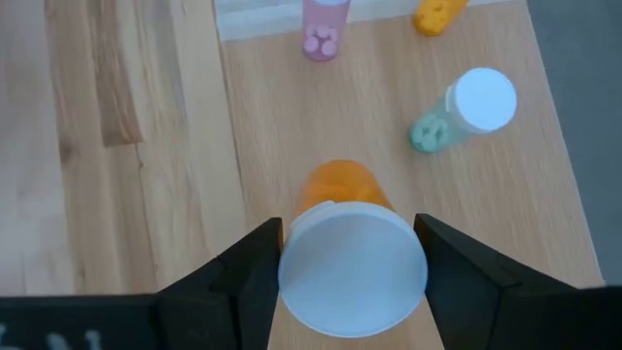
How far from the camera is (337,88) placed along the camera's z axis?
0.612 ft

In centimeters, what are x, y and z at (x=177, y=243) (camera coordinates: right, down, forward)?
(-13.7, 6.6, 31.3)

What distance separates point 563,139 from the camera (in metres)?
0.19

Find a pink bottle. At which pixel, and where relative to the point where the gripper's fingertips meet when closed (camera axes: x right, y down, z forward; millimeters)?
[323, 27], offset (-7, -94, 48)

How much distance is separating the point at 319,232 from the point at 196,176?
267 mm

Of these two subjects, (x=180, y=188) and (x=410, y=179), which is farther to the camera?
(x=180, y=188)

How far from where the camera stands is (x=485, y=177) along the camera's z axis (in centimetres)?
18.3

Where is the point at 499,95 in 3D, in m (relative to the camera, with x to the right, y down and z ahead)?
(0.074, -0.033, 0.126)

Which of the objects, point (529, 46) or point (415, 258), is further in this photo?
point (529, 46)

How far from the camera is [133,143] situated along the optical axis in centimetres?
32.2

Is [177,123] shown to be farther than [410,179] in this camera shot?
Yes

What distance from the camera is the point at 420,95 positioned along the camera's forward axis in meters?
0.19

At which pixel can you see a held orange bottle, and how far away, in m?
(342, 230), 0.085 m

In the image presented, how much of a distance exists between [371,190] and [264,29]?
0.437ft

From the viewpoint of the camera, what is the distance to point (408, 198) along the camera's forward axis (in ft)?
0.59

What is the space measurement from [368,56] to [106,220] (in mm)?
293

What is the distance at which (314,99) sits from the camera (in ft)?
0.61

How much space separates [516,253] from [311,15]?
0.559ft

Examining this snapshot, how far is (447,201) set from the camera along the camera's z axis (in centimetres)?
18.0
